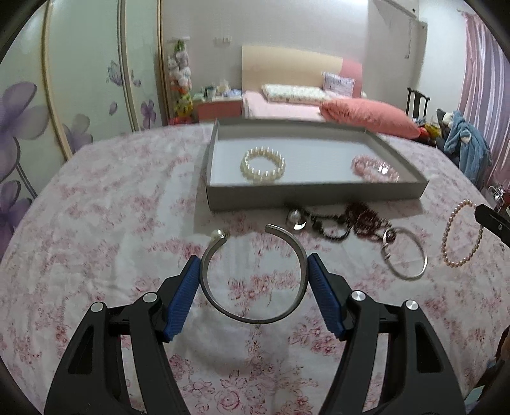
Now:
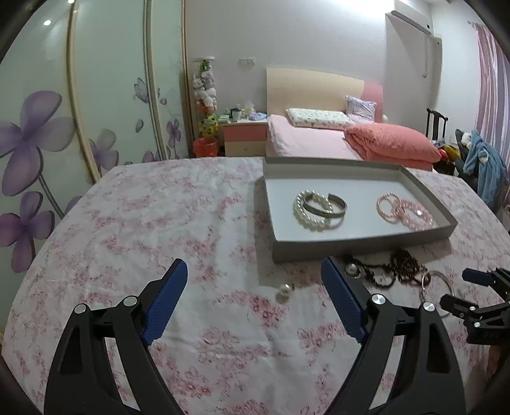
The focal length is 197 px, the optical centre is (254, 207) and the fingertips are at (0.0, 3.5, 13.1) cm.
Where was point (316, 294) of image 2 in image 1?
[253, 242]
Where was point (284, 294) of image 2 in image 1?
[216, 239]
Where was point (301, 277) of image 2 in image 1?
[238, 225]
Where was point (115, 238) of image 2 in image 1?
[77, 205]
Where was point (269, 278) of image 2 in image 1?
[205, 227]
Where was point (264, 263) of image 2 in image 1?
[202, 213]
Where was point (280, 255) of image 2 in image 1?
[215, 202]
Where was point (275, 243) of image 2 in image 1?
[207, 188]
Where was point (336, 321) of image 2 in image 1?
[273, 272]
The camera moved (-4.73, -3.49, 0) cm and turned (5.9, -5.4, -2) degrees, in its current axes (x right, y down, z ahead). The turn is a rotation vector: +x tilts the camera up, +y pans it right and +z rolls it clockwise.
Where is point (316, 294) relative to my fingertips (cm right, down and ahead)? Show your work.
Same point in image 1: (253, 242)
Lens distortion: too large to triangulate
Estimated depth ≈ 17.4 cm
Right of the camera ≈ 6.2 cm
Down from the camera ≈ 8.6 cm
From the fingertips = (right, down, depth) - fingertips = (6.2, 8.6, 17.4) - (0.0, 3.5, 13.1) = (6.2, 5.1, 4.3) cm
Between the fingers? no
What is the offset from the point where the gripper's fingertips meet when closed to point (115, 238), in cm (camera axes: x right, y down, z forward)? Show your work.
Same point in image 1: (77, 205)
Lens distortion: too large to triangulate
Estimated depth ≈ 23.1 cm
Right of the camera ≈ -20.0 cm
Down from the camera ≈ 4.4 cm
From the fingertips = (right, down, depth) - fingertips = (-20.0, 4.4, 23.1) - (0.0, 3.5, 13.1) = (-20.0, 0.9, 10.0) cm
Between the fingers? no
